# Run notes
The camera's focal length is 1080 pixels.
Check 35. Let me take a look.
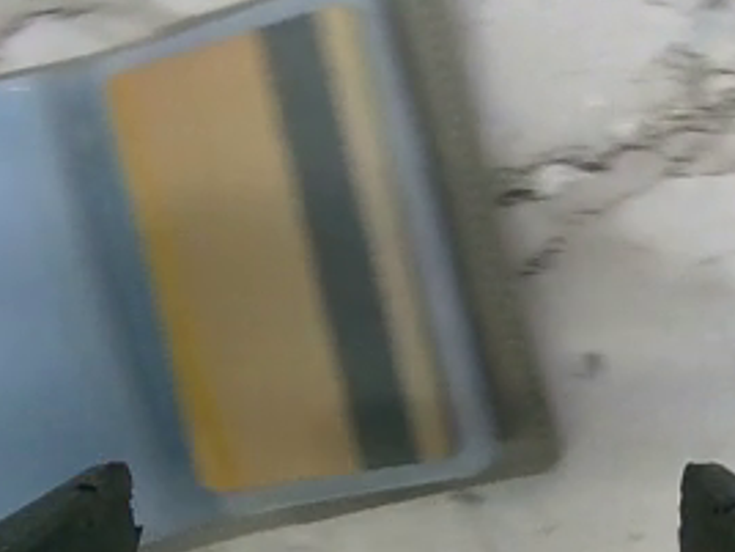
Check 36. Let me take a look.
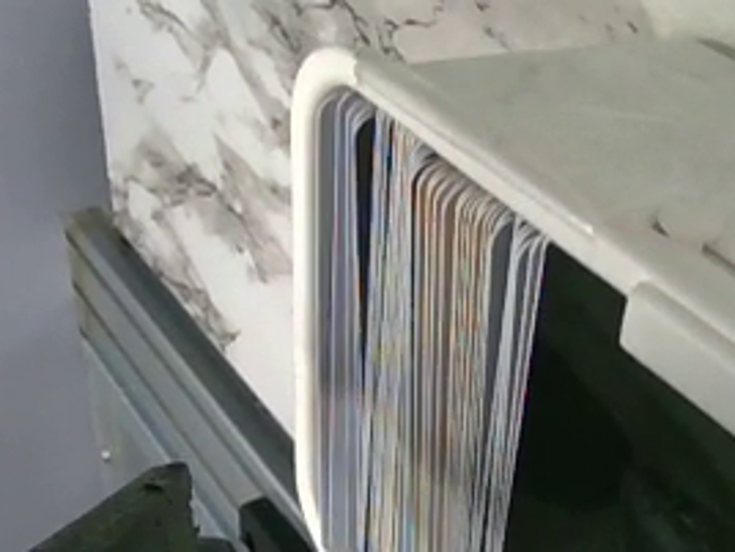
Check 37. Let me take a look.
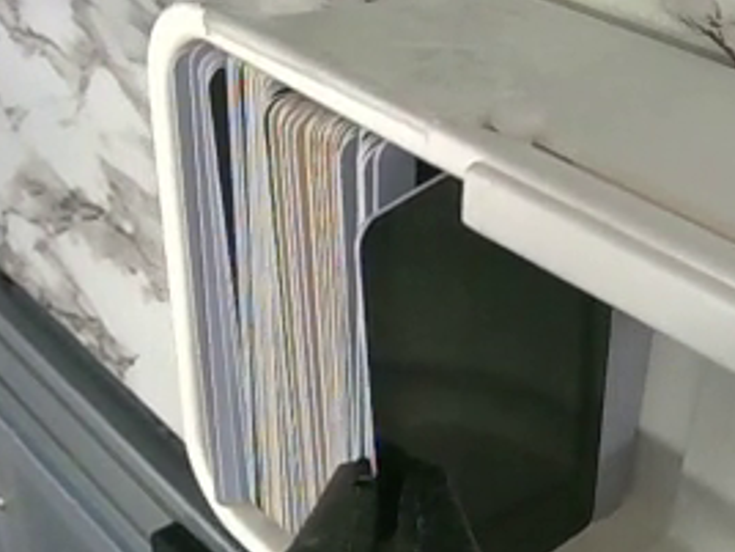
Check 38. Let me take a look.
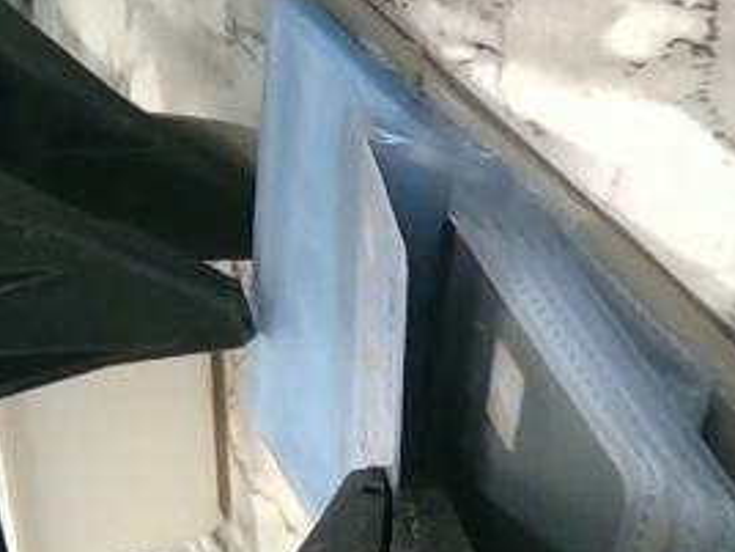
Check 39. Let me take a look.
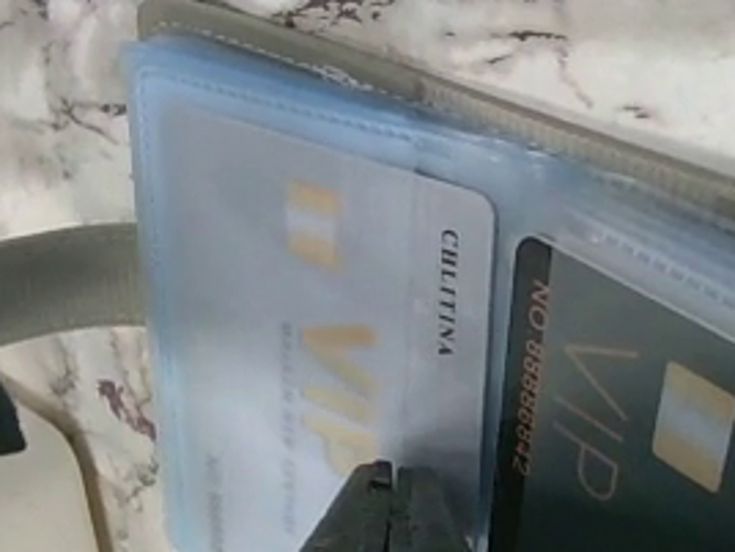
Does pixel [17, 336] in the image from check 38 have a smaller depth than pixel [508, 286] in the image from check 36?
No
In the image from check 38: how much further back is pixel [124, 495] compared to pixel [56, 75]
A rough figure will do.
Approximately 10 centimetres
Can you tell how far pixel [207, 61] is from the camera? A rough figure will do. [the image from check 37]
Approximately 15 centimetres
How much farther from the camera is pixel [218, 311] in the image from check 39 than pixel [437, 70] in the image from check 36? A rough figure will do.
2 centimetres
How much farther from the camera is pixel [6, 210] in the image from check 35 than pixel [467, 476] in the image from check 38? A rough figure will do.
9 centimetres
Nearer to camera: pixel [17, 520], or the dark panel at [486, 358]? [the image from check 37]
The dark panel at [486, 358]
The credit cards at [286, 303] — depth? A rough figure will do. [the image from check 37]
Approximately 16 centimetres
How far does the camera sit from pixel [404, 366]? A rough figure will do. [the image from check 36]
Approximately 15 centimetres
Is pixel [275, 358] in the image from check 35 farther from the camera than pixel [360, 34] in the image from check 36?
No
